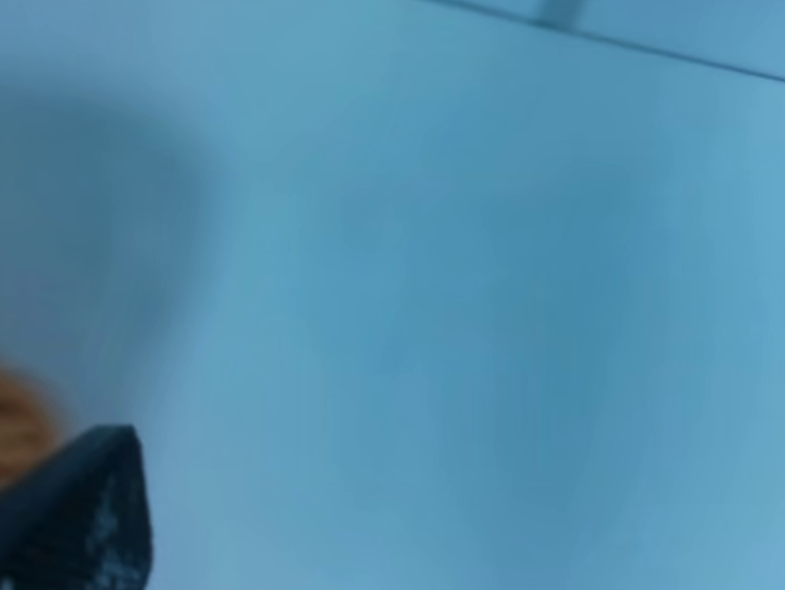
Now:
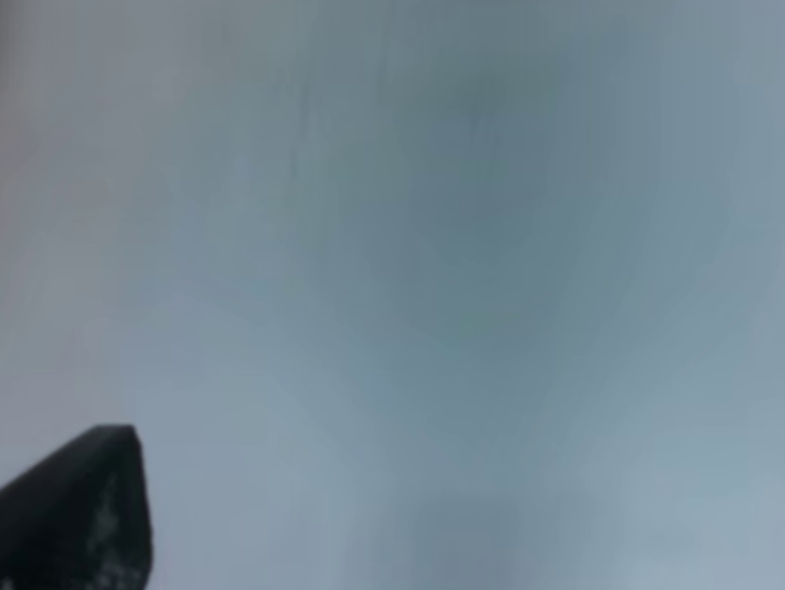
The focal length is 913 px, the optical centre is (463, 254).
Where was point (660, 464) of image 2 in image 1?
out of view
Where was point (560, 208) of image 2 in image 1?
out of view
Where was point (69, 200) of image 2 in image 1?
out of view
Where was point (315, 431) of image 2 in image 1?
out of view
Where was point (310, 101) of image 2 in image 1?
out of view
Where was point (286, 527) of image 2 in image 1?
out of view
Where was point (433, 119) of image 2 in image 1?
out of view
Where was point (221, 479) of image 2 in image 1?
out of view
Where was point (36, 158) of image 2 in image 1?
out of view
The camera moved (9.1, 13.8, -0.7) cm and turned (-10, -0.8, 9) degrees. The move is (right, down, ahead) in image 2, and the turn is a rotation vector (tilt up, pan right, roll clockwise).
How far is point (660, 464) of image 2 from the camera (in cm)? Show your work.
Same point in image 1: out of view, so can't triangulate
Estimated depth ≈ 37.4 cm
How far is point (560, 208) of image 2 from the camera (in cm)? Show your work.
Same point in image 1: out of view, so can't triangulate
Estimated depth ≈ 36.6 cm
